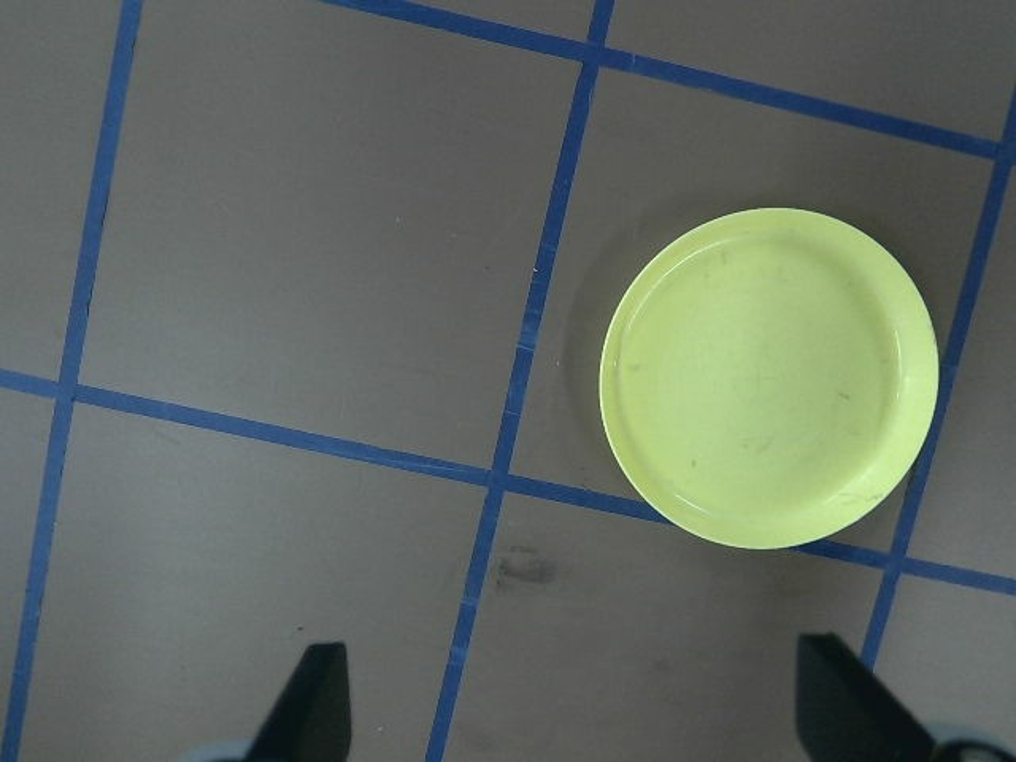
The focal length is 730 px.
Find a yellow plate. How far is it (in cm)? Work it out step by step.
Position in the image: (772, 377)
Opposite edges: (769, 208), (769, 550)
Size in pixels = 550 − 208 = 342 px
True size ≈ 18.6 cm
Distance from the camera = focal length × true size ÷ size in pixels = 730 × 18.6 ÷ 342 = 39.7 cm
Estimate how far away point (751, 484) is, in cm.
41.4
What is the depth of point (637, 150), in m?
0.397
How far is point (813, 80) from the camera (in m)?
0.395
